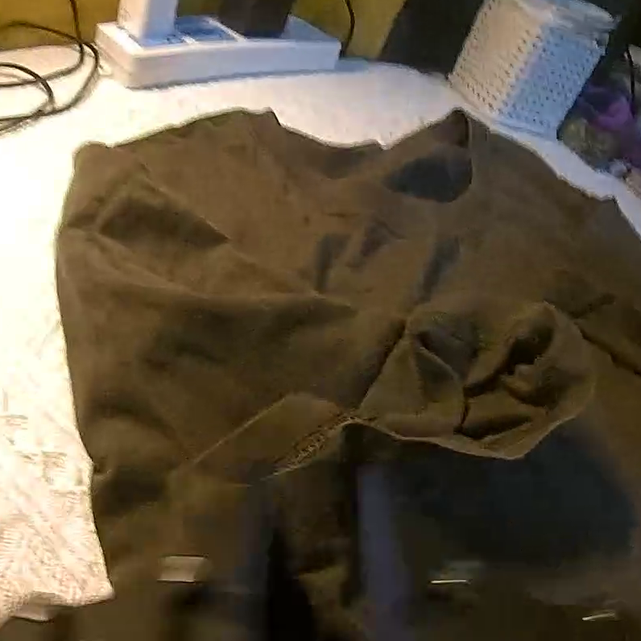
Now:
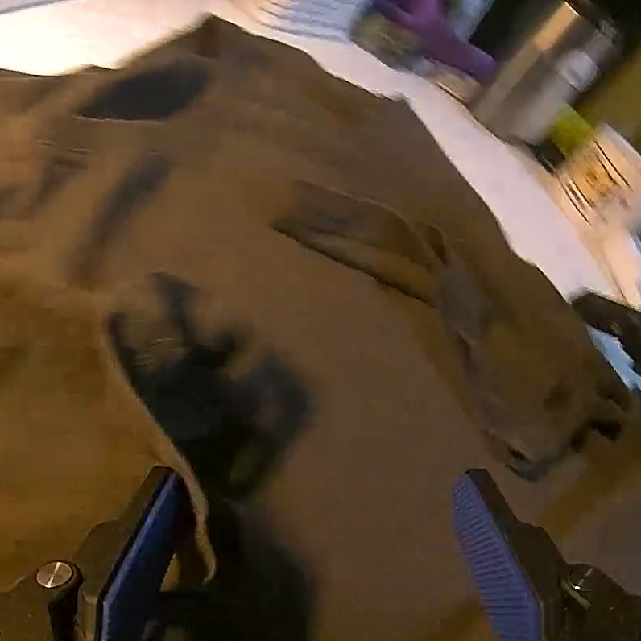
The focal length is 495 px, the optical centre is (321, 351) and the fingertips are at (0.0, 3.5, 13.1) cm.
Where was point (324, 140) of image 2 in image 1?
[562, 233]
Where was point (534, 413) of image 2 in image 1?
out of view
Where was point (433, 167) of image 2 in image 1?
out of view
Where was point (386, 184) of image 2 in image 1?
[611, 276]
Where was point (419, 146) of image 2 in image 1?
[630, 244]
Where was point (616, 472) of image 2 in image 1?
out of view
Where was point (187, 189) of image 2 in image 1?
[474, 265]
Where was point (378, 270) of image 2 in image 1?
[614, 351]
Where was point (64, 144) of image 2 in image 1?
[379, 212]
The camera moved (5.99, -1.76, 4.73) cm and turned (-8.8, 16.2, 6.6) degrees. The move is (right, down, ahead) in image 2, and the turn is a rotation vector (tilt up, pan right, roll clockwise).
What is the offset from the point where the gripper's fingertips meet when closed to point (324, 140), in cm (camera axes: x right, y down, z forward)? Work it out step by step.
Same point in image 1: (562, 233)
Lens distortion: too large to triangulate
Depth ≈ 26.6 cm
Right of the camera ≈ 0.2 cm
Down from the camera ≈ -12.1 cm
Offset = (right, down, depth) - fingertips = (0.2, -12.1, 26.6) - (0.0, 3.5, 13.1) = (0.2, -15.6, 13.5) cm
Between the fingers? no
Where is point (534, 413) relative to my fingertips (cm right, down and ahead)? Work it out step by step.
Same point in image 1: out of view, so can't triangulate
Depth ≈ 21.8 cm
Right of the camera ≈ 10.1 cm
Down from the camera ≈ 2.9 cm
Offset = (right, down, depth) - fingertips = (10.1, 2.9, 21.8) - (0.0, 3.5, 13.1) = (10.1, -0.6, 8.7) cm
Between the fingers? no
